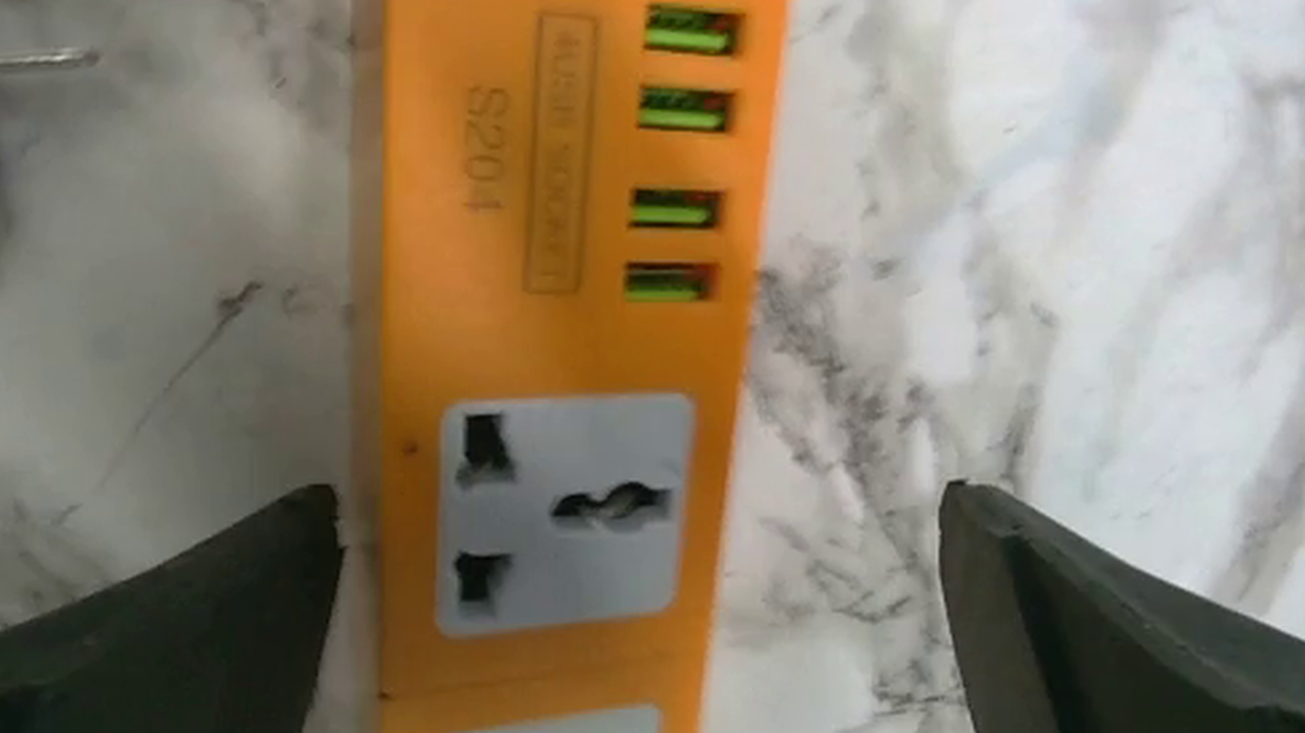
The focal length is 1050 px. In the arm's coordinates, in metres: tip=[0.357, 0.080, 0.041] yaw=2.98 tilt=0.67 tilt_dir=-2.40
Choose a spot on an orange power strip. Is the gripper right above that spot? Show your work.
Orange power strip: pixel (584, 30)
Where the gripper would land: (649, 511)
Offset right in the picture ≈ -0.008 m
Offset up in the picture ≈ 0.066 m
Picture right, in the arm's axes = (cos(yaw), sin(yaw)) = (cos(2.98), sin(2.98)) = (-0.987, 0.161)
Picture up, in the arm's axes = (-sin(yaw), cos(yaw)) = (-0.161, -0.987)
Move = offset right · picture right + offset up · picture up = -0.008 · (-0.987, 0.161) + 0.066 · (-0.161, -0.987) = (-0.003, -0.066) m
Target = tip + move = (0.357, 0.080) + (-0.003, -0.066) = (0.354, 0.014) m
Distance to move = √((-0.003)² + (-0.066)²) = 0.066 m
Lined up (within 0.02 m)? 0.066 ≥ 0.02, so no
